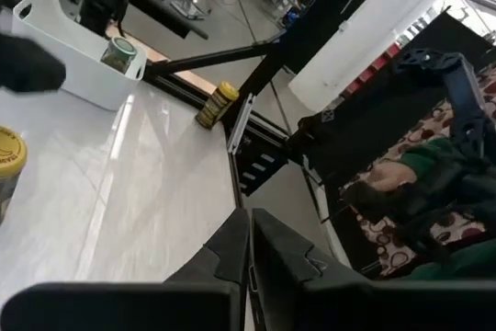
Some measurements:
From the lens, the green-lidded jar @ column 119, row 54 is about 46.3 centimeters away.
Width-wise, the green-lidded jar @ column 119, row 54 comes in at 4.1 centimeters.
